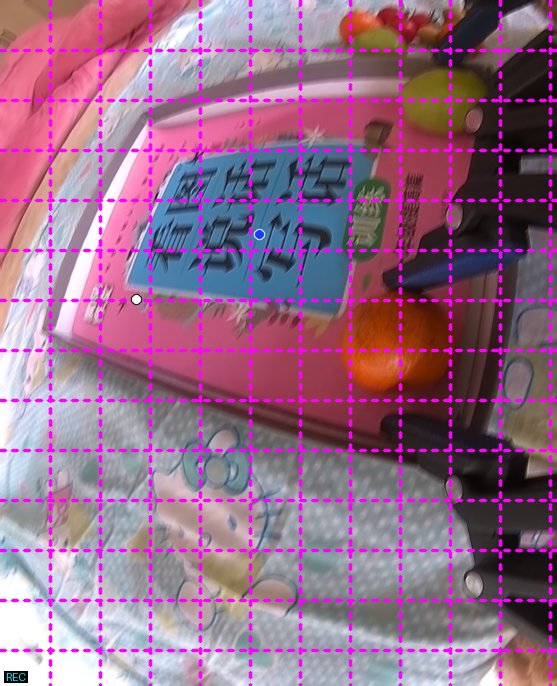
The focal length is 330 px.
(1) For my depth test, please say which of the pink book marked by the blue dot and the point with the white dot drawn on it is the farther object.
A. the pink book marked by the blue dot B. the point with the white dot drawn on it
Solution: B. the point with the white dot drawn on it
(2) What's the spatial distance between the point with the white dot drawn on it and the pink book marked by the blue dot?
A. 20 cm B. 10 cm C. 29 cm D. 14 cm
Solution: B. 10 cm
